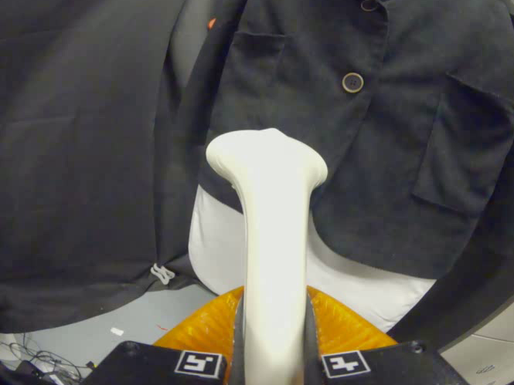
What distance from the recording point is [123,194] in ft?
3.005

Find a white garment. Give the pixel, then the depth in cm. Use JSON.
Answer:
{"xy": [380, 290], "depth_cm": 24.4}

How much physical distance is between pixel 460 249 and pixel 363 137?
0.179 meters

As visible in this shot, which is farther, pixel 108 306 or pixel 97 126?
pixel 108 306

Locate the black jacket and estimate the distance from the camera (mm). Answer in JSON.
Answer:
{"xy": [365, 109], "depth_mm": 216}

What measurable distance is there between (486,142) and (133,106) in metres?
0.917

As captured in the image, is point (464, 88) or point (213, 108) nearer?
point (464, 88)

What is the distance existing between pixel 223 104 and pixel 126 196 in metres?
0.824

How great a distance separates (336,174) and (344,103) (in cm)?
8.4

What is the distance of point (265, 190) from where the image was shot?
0.142m

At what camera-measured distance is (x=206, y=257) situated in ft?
1.164

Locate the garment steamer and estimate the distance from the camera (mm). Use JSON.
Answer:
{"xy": [270, 247], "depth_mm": 124}

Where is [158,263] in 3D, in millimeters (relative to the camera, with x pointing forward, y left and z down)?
(1302, 576, 461)

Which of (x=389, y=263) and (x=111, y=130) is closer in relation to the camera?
(x=389, y=263)

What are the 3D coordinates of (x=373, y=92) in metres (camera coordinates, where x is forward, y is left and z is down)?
(0.209, -0.114, -0.115)

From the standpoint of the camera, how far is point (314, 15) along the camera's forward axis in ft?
0.689

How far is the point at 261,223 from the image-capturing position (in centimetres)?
13.2

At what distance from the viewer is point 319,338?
85 millimetres

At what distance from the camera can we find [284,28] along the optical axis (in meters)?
0.231

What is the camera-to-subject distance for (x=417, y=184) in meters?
0.207
